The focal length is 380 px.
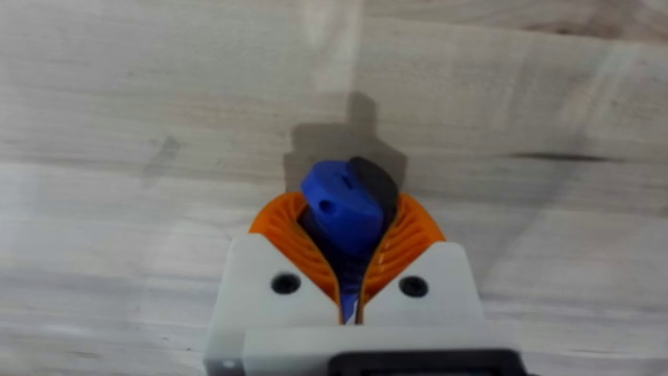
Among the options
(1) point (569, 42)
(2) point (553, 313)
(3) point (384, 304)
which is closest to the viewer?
(3) point (384, 304)

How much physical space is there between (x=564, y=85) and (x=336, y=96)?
0.335 ft

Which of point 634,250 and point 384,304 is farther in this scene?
point 634,250

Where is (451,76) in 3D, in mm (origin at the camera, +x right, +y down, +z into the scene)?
(50, -47, 170)

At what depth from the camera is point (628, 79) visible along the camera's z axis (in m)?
0.17

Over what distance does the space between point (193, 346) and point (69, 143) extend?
0.19 m

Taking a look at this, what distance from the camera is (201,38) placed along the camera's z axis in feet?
0.54

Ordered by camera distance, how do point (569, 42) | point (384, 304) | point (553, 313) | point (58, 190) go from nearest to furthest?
point (384, 304) → point (569, 42) → point (58, 190) → point (553, 313)

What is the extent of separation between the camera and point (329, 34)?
0.16m

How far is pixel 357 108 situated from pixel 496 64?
0.06m

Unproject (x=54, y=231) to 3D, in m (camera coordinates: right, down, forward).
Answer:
(-0.175, 0.030, 0.235)

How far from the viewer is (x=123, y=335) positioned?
11.95 inches

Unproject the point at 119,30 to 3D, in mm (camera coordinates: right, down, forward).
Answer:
(-93, -65, 162)

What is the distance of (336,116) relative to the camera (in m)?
0.18

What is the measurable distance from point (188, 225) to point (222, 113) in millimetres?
82

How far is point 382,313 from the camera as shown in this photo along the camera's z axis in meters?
0.12

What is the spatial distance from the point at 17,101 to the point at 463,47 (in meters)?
0.21

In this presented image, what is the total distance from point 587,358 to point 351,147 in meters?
0.28

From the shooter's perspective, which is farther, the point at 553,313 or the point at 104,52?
the point at 553,313

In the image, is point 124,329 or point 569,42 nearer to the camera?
point 569,42

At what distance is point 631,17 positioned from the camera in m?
0.15

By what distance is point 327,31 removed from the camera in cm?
16.0

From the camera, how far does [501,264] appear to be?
0.24m
